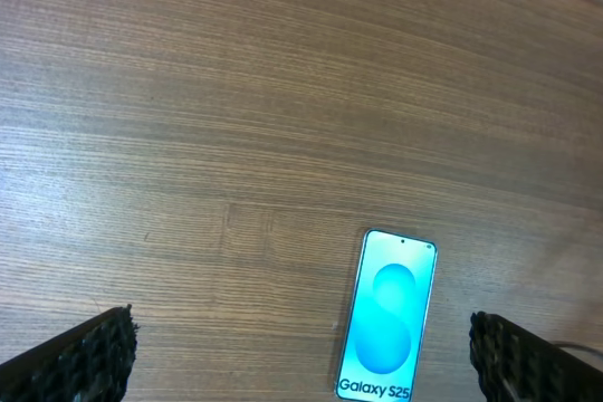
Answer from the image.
How far ahead along the tool axis is the phone at (396, 260) from the TCP? Answer in inches. Roughly is fine.

The phone at (396, 260) is 8 inches ahead.

From the jaws, how far left or right is the phone at (396, 260)? Answer in inches. Roughly is fine.

3 inches to the right, approximately.

